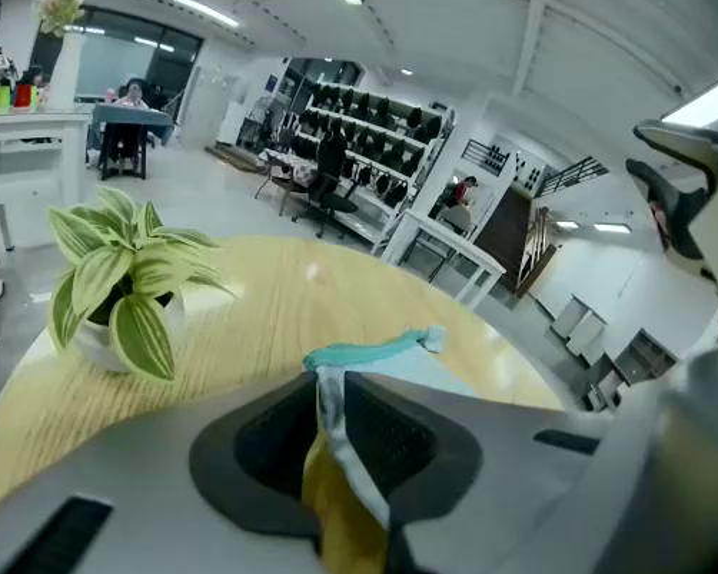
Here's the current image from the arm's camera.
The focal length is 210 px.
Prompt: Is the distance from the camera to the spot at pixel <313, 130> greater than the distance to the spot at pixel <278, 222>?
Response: yes

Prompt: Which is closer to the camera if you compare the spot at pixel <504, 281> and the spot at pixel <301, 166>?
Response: spot at pixel <301, 166>

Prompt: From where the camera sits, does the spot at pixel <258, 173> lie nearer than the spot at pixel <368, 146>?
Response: no

